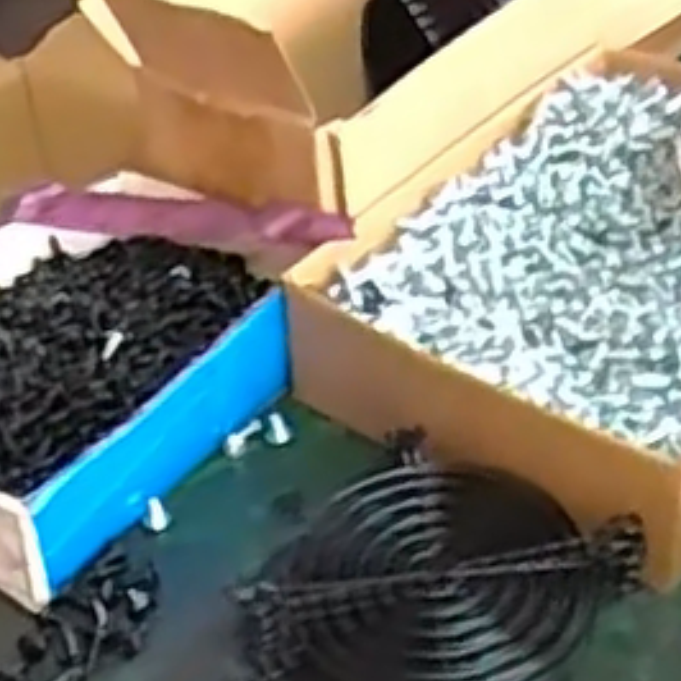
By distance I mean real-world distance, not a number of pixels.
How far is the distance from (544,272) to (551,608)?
0.17 metres

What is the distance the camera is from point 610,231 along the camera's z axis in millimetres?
567

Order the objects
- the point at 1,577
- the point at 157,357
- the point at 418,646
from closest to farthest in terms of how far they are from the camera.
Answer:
1. the point at 418,646
2. the point at 1,577
3. the point at 157,357

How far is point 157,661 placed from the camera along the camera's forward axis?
456mm

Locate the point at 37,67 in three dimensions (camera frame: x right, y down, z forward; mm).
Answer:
(-205, -185, 987)

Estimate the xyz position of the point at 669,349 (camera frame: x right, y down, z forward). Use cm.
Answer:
(11.2, 0.3, 50.3)

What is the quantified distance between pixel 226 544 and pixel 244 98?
0.505ft

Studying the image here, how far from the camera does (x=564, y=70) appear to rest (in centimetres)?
60.8

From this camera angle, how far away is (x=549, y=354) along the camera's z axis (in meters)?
0.51

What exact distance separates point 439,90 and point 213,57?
9.7 cm

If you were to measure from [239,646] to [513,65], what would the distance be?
10.33 inches

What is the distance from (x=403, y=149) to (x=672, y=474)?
170 mm

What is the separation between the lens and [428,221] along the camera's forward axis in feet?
1.81

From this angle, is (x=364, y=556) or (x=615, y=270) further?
(x=615, y=270)

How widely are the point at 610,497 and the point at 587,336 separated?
7.8 centimetres

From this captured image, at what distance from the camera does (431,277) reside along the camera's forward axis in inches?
21.15

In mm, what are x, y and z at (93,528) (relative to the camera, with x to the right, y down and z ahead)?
(-80, 61, 474)

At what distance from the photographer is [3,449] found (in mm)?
497

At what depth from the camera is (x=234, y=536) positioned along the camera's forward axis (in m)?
0.50

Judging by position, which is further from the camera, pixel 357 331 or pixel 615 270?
pixel 615 270

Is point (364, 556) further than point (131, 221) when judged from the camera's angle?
No

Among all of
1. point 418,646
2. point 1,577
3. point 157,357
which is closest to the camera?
point 418,646

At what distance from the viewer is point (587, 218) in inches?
22.46
